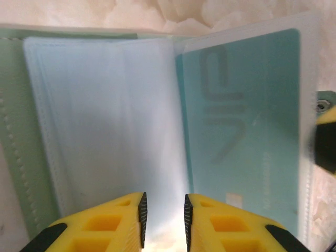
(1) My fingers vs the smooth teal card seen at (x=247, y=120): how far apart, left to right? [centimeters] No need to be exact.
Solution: Right: 3 cm
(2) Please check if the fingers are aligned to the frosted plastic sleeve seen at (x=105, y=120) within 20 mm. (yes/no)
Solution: No
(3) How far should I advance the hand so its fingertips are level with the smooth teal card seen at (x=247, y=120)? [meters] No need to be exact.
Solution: Approx. 0.01 m
